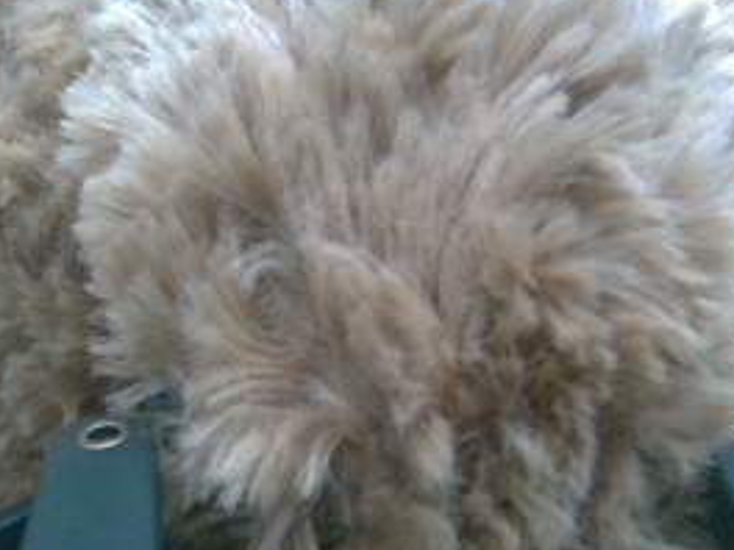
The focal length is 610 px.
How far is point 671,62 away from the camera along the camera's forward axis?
73 mm

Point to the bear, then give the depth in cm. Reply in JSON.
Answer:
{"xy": [418, 279], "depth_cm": 6.9}

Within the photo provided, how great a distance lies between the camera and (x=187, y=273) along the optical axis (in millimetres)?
72

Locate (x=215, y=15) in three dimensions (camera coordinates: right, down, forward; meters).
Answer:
(-0.020, -0.034, 0.078)

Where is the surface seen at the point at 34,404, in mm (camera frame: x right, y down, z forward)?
(-52, 20, 92)

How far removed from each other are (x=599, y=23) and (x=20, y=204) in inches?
3.33

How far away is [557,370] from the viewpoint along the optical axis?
0.218 ft

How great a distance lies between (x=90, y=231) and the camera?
77mm

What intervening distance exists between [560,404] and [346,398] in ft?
0.076

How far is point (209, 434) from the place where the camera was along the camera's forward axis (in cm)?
6.9

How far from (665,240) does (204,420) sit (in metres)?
0.055

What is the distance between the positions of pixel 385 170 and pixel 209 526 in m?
0.048

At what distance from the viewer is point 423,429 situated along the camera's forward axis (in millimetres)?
65

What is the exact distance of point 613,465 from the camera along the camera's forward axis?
2.58 inches

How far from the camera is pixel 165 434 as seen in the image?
7.5 cm
